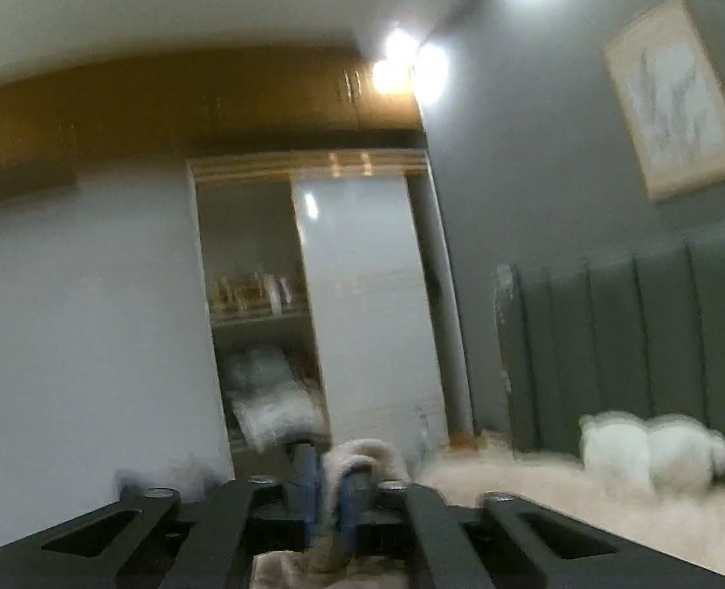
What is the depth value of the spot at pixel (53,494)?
Approx. 2.02 m
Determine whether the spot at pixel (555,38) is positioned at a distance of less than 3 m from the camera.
Yes
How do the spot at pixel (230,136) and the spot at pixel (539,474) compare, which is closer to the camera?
The spot at pixel (539,474)
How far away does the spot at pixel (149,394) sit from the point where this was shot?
Approx. 2.20 m
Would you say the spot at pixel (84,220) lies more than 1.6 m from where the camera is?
Yes
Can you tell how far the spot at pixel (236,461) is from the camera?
Approx. 2.23 m
